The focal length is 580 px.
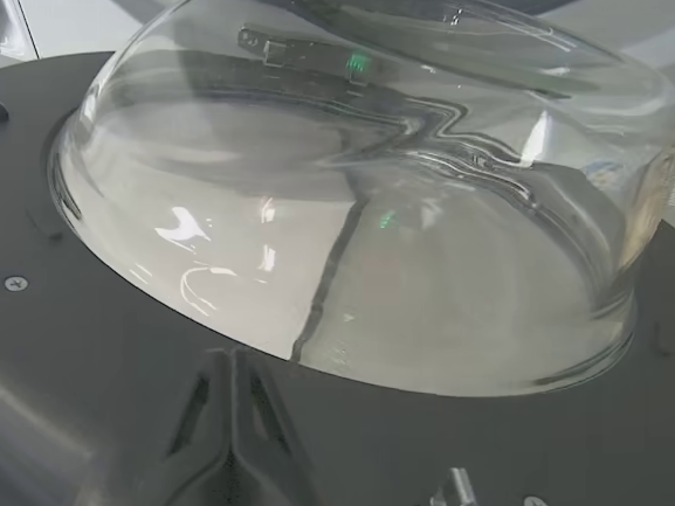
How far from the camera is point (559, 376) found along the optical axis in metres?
0.180

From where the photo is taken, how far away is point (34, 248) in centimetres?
15.1

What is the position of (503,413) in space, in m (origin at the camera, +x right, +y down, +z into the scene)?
(0.043, 0.042, 0.164)

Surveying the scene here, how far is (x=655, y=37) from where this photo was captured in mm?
426

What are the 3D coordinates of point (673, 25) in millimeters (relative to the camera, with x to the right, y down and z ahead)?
(208, -144, 417)

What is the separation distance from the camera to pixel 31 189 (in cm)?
16.5

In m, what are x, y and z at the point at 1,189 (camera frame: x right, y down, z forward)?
(-0.101, -0.020, 0.161)

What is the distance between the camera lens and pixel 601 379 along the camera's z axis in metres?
0.185

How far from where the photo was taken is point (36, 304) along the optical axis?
137 millimetres

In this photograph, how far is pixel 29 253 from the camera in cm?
14.9

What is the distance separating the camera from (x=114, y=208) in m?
0.166

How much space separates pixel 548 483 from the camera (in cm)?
15.0
